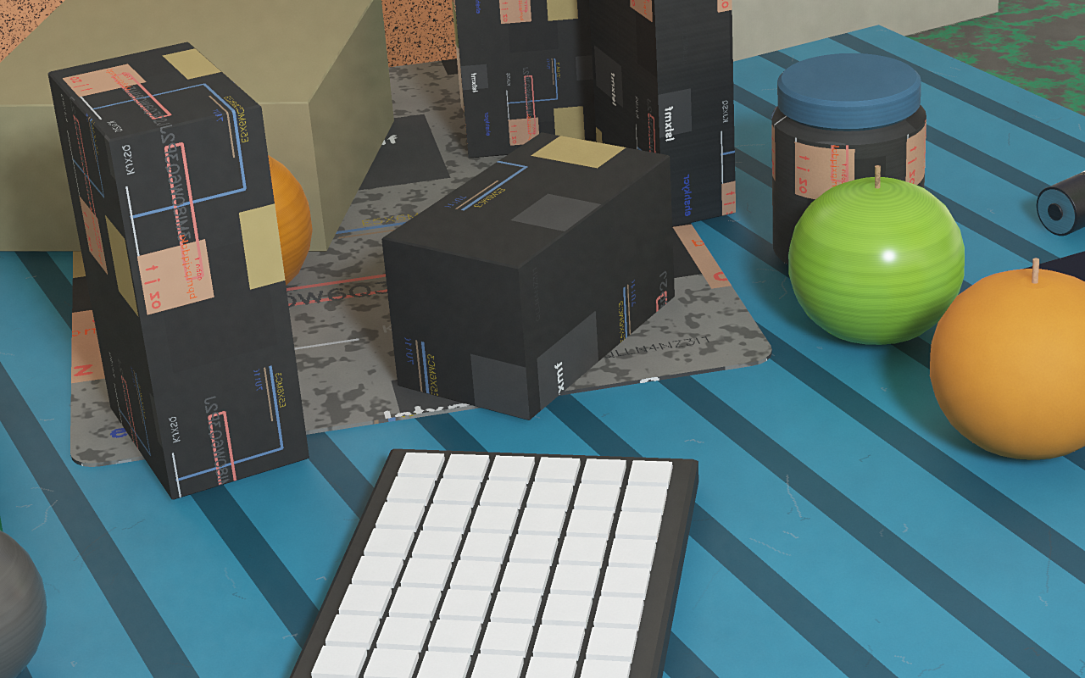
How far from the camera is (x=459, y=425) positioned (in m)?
0.889

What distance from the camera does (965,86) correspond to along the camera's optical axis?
3.956ft

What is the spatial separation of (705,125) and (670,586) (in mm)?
350

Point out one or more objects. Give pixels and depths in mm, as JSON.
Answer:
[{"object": "box", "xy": [182, 263], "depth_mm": 803}]

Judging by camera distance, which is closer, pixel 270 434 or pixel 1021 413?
pixel 1021 413

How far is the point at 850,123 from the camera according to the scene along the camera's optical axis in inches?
37.20

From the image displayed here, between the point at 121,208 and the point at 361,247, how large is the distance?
28.1cm

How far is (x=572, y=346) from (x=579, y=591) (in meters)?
0.183

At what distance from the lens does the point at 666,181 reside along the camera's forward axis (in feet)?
3.111

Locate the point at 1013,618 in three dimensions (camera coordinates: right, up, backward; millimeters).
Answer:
(173, -103, -740)

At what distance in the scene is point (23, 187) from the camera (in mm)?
1057

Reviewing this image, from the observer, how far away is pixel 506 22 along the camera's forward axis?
1115mm

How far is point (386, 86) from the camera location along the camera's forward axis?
118.8cm

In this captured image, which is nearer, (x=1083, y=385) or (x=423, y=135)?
(x=1083, y=385)

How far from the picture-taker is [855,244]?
88.8cm

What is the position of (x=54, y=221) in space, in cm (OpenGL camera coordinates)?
(-25.8, 6.2, -106.4)

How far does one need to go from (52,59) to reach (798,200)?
0.416m

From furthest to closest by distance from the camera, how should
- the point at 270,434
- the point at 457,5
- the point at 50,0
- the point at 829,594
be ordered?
the point at 50,0 > the point at 457,5 > the point at 270,434 > the point at 829,594
